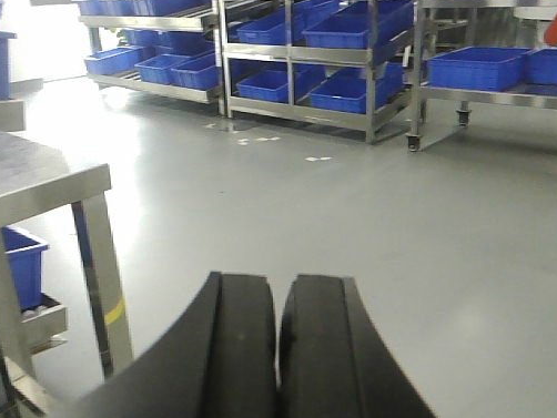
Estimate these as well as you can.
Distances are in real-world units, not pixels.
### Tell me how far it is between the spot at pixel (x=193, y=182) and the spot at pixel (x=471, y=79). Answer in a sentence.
Measured in 3D, the distance from the spot at pixel (x=193, y=182) to the spot at pixel (x=471, y=79) is 156 centimeters.

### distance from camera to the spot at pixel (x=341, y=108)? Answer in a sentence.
From where the picture was taken, the spot at pixel (x=341, y=108) is about 335 centimeters away.

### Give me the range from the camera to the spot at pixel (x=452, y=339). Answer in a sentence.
From the lens, the spot at pixel (x=452, y=339) is about 156 centimeters away.

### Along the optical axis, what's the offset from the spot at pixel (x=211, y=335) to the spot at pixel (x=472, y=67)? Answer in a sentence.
Taking the spot at pixel (x=211, y=335) as the reference, the spot at pixel (x=472, y=67) is farther away by 280 centimeters.

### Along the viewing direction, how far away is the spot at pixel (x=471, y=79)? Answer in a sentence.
The spot at pixel (x=471, y=79) has a depth from the camera of 291 centimeters.

